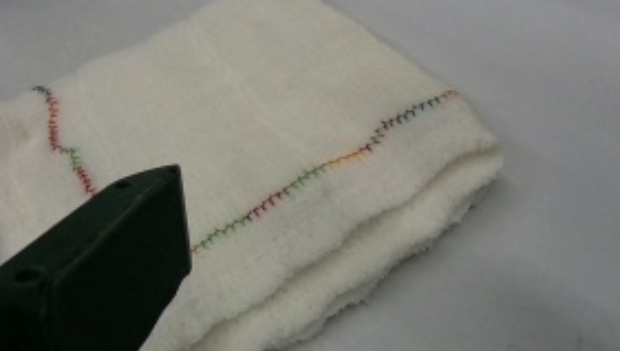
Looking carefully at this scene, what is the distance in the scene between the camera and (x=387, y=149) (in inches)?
5.70

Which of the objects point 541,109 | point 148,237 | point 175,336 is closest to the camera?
point 148,237

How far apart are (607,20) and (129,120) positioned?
0.182m

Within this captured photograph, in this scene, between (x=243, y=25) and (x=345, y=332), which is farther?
(x=243, y=25)

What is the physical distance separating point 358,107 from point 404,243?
0.047 metres

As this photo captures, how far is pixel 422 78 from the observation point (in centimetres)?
15.2

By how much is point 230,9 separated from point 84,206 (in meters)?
0.139

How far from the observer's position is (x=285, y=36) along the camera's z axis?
0.596ft

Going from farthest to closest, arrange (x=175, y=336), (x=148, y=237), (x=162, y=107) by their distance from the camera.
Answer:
1. (x=162, y=107)
2. (x=175, y=336)
3. (x=148, y=237)

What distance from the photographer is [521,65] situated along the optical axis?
0.167 m

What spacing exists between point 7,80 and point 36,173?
85 millimetres

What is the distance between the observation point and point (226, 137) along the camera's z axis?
162mm

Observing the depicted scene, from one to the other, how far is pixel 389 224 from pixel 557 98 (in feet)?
0.253

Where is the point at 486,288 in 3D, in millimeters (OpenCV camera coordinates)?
(49, 31, 130)

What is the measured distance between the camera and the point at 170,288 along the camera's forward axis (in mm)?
87

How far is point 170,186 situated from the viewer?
0.087m

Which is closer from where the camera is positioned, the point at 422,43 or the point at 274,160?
the point at 274,160

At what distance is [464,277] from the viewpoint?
0.435ft

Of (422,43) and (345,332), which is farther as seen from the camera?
(422,43)

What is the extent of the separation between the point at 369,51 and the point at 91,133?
0.102 meters

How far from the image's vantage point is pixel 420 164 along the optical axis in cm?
13.8

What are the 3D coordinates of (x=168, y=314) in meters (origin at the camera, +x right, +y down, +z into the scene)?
(-0.037, 0.037, 0.136)

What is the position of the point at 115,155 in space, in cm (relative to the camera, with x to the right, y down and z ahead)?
(-6.4, -0.7, 17.0)
